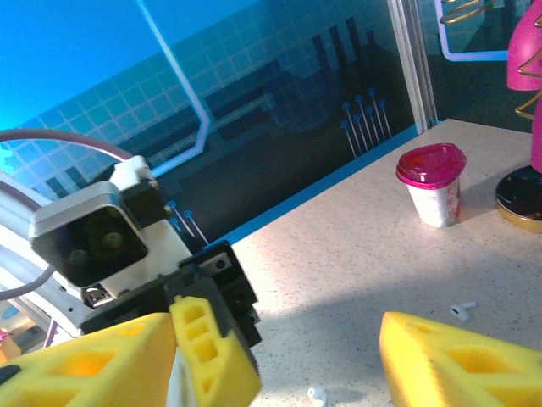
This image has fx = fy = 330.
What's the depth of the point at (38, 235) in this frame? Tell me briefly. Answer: Somewhere near 0.145 m.
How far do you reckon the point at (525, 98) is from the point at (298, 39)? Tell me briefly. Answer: They're about 0.449 m apart.
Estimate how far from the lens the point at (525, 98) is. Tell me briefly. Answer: It's roughly 0.606 m from the lens.
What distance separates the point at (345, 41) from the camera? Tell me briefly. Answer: About 0.730 m from the camera.
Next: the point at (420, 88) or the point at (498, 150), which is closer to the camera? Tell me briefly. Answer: The point at (498, 150), I think.
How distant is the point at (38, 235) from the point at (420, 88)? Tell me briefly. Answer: Somewhere around 0.852 m.
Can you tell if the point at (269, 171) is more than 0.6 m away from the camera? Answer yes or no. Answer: Yes
